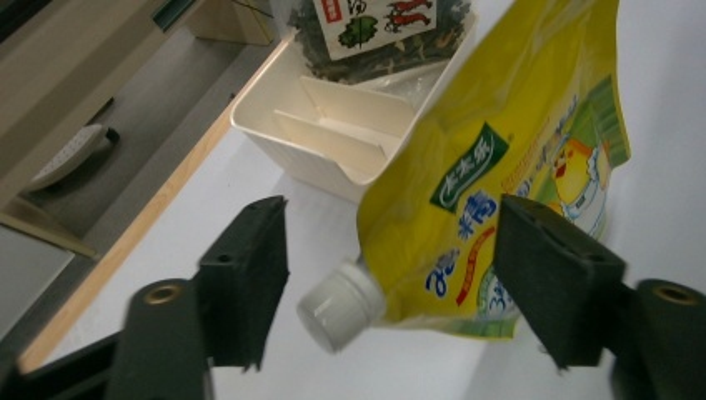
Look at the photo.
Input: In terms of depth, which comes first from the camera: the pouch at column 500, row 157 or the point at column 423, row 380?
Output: The pouch at column 500, row 157.
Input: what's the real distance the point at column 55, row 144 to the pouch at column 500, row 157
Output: Estimated: 1.408 metres.
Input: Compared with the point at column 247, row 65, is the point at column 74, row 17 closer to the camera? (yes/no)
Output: Yes
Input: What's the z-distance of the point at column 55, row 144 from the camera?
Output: The depth is 1.125 metres.
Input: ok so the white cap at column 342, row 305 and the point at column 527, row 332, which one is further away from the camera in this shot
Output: The point at column 527, row 332 is deeper.
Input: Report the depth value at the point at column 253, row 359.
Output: Close to 0.078 metres.
